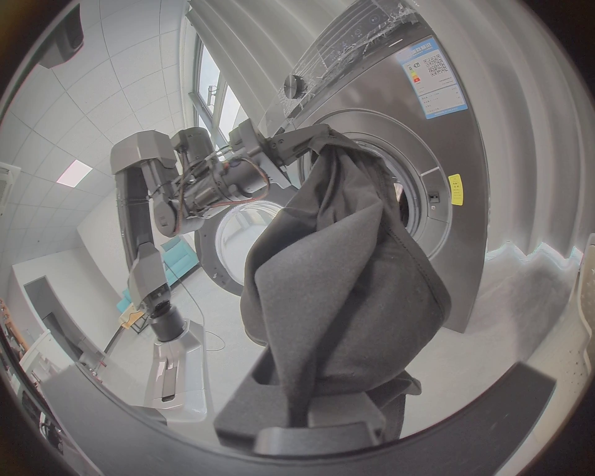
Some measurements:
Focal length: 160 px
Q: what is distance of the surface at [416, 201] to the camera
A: Close to 27.0 centimetres.
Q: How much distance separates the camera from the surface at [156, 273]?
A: 26.5 centimetres from the camera.
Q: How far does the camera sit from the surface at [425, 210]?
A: Close to 26.8 centimetres.
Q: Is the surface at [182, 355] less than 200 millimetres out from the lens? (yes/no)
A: no
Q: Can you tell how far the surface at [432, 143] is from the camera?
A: The depth is 18.1 centimetres.
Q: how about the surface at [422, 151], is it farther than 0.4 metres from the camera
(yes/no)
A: no
